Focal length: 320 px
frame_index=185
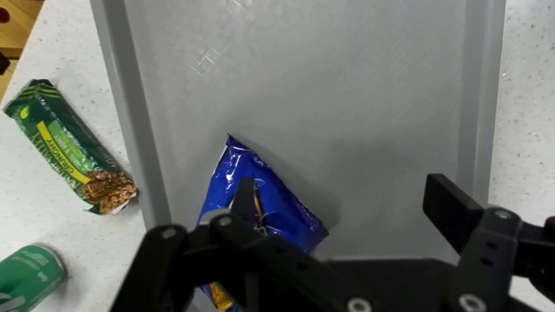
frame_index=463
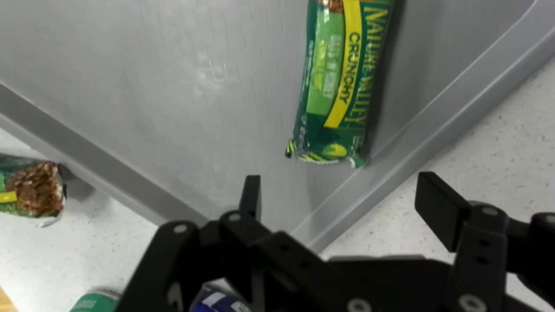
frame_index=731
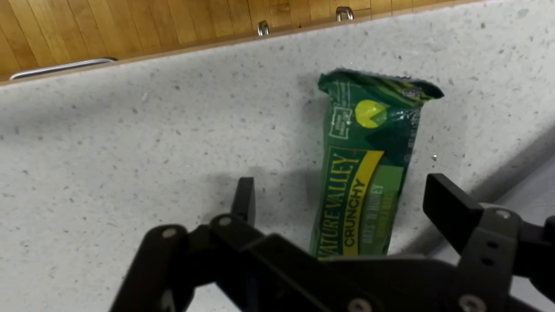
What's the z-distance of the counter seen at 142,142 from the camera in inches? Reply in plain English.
It's 6.7 inches away.

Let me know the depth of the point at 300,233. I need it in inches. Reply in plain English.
The depth is 7.6 inches.

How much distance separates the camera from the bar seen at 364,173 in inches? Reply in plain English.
Around 5.8 inches.

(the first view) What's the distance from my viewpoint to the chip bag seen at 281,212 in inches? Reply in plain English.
9.7 inches, roughly.

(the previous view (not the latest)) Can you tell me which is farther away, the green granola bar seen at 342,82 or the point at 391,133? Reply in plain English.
The point at 391,133 sits farther back.

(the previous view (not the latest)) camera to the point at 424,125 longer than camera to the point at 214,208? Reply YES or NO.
NO

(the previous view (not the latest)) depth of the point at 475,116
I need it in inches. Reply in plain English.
About 6.9 inches from the camera.

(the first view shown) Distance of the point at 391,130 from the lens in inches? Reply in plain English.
I'd say 10.5 inches.

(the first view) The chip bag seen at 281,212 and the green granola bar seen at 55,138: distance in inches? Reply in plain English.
Close to 8.3 inches.

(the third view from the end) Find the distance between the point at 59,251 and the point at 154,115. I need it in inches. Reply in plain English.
Around 7.9 inches.

